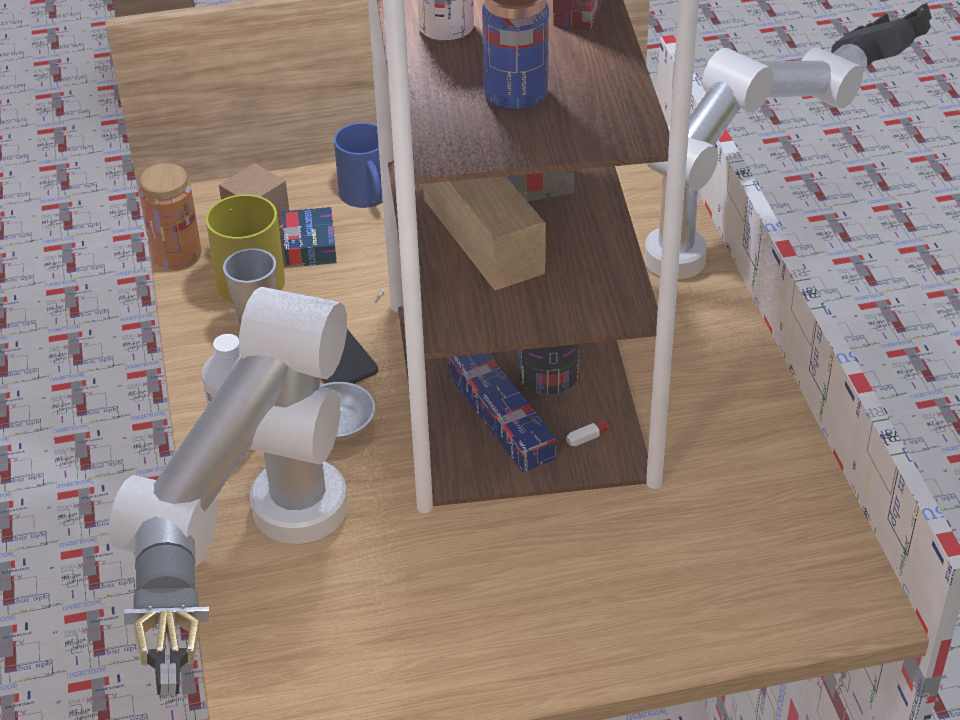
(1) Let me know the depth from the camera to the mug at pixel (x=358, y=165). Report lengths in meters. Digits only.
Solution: 2.37
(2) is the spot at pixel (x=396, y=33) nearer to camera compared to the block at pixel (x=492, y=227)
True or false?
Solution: True.
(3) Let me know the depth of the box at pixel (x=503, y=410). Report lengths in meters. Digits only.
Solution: 2.06
